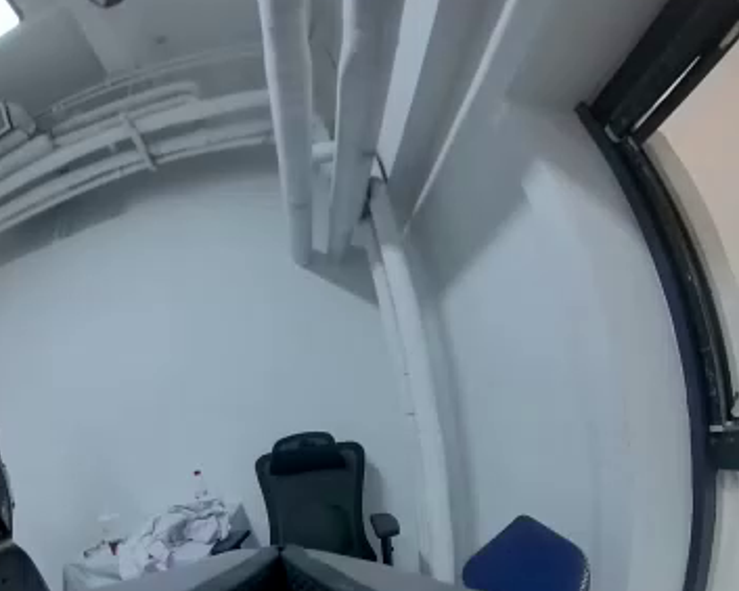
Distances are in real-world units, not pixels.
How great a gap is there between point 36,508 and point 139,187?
2057 mm

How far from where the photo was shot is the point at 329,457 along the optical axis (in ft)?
4.00

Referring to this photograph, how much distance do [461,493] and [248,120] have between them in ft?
6.72

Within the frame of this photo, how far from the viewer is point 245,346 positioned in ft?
4.76

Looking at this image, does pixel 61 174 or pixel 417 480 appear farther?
pixel 61 174

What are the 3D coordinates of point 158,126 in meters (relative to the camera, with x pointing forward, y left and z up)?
(1.356, 0.974, 0.915)

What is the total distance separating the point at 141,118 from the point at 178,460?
1714 mm

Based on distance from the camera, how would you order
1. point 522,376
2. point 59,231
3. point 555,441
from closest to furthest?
point 555,441 → point 522,376 → point 59,231

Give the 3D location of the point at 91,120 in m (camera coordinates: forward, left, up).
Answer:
(1.236, 1.323, 1.028)

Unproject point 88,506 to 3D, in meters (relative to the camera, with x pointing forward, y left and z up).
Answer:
(0.947, 1.407, -1.001)

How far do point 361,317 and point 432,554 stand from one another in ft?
3.63

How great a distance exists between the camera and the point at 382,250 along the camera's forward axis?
1.25 metres

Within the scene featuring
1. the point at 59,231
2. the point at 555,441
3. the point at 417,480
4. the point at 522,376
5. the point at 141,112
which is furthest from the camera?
the point at 59,231

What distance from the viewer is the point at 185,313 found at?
1.45m

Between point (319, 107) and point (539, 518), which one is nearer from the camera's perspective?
point (539, 518)

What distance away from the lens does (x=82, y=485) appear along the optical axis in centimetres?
98.0

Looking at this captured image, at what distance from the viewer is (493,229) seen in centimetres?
96.0

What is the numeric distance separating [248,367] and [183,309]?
47.8 cm

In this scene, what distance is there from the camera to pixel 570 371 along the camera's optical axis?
2.283ft

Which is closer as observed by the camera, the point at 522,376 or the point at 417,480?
the point at 522,376

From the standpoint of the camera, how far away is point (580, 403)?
656 mm

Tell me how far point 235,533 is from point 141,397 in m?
0.87

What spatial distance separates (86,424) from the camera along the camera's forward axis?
111.3 cm
